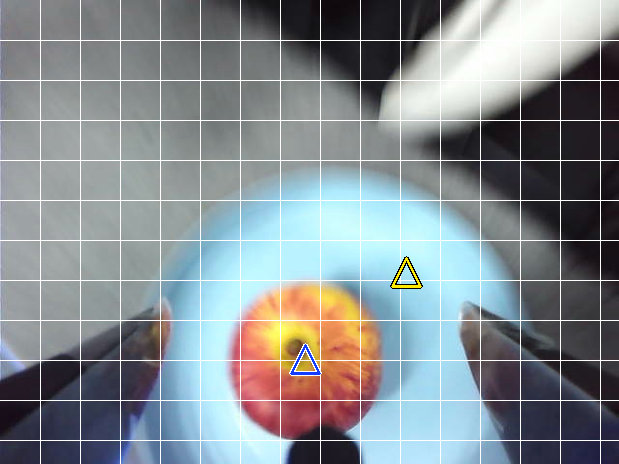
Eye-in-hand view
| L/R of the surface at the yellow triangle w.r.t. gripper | right |
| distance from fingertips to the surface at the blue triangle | 49 mm |
